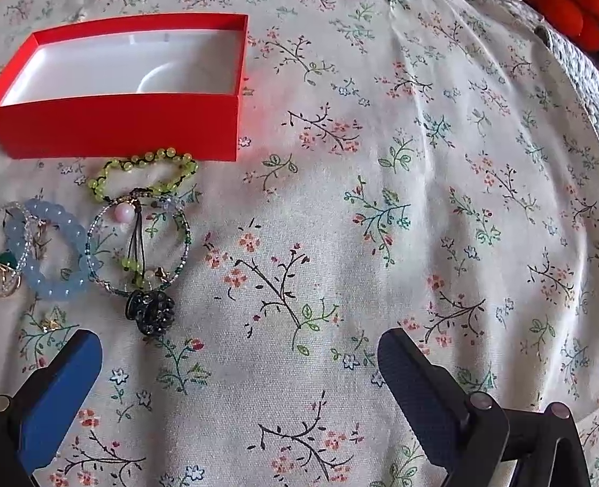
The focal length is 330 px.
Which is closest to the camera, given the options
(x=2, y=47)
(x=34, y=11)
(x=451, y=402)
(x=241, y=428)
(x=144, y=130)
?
(x=451, y=402)

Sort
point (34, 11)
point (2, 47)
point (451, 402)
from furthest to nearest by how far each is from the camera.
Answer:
1. point (34, 11)
2. point (2, 47)
3. point (451, 402)

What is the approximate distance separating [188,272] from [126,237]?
43 mm

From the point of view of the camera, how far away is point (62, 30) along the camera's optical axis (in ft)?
0.540

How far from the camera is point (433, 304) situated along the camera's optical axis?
0.185 meters

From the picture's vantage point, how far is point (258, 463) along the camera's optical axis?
0.134 m

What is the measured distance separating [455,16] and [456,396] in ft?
1.352

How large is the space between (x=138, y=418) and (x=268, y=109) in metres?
0.215

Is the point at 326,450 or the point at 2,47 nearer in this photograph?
the point at 326,450

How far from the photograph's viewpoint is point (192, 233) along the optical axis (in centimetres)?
17.6

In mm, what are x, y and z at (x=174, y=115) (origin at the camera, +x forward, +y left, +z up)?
(161, 66, 71)

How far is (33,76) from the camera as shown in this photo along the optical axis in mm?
161

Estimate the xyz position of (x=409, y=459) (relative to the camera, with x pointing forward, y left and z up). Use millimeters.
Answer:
(144, -65, -115)

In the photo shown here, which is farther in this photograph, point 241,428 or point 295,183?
point 295,183

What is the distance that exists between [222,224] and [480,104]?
10.72 inches

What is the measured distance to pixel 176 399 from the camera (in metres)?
0.140

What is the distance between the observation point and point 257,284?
173 mm

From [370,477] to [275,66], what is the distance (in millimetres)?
290

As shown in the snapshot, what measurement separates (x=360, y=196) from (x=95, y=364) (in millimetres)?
171

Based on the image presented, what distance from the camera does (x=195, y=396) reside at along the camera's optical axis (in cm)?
14.2

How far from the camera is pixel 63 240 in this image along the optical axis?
160 mm

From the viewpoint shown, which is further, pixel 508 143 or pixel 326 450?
pixel 508 143

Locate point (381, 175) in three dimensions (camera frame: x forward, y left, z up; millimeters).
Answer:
(212, -56, 44)
